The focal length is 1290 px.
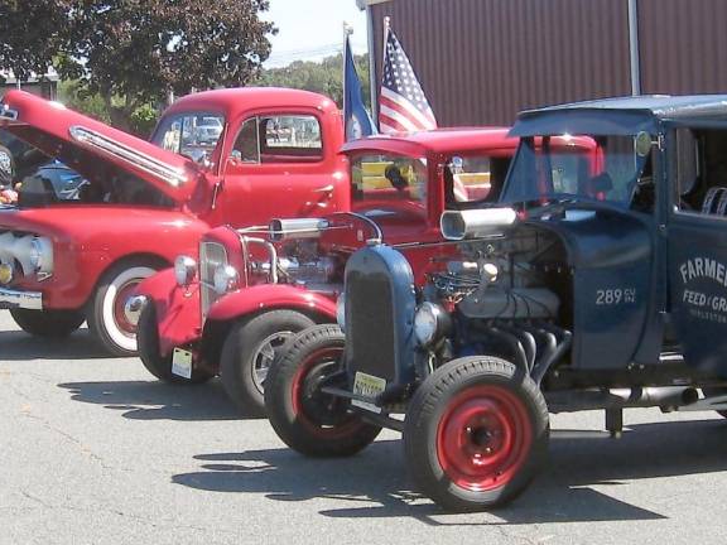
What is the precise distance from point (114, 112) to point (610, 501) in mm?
25077

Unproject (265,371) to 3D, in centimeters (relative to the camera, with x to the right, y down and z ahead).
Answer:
(-61, 62, 804)

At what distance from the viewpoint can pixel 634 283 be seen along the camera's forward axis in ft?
20.7

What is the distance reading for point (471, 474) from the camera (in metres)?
5.84

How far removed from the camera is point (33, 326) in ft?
37.6

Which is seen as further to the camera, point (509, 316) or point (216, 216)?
point (216, 216)

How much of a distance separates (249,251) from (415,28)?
16789 millimetres

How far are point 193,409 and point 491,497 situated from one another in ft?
10.3

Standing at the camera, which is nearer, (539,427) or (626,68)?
(539,427)

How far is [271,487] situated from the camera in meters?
6.33

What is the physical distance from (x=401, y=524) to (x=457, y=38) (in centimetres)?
1901

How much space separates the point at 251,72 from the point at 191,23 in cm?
197

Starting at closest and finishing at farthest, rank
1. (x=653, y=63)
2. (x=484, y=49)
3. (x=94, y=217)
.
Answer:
(x=94, y=217)
(x=653, y=63)
(x=484, y=49)

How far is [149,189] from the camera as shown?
436 inches

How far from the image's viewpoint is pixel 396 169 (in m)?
9.25

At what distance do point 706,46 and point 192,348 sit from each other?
12145 millimetres

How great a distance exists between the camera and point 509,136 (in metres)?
7.36

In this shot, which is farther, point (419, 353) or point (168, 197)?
point (168, 197)

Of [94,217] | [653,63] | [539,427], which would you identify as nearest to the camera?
[539,427]

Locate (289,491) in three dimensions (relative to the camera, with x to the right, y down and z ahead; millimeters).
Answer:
(-360, 1067, 6270)

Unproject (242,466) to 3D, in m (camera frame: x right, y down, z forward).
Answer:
(-0.64, 1.03, 6.82)

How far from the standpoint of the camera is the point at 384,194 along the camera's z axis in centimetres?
945

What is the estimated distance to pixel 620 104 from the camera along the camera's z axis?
6719 mm
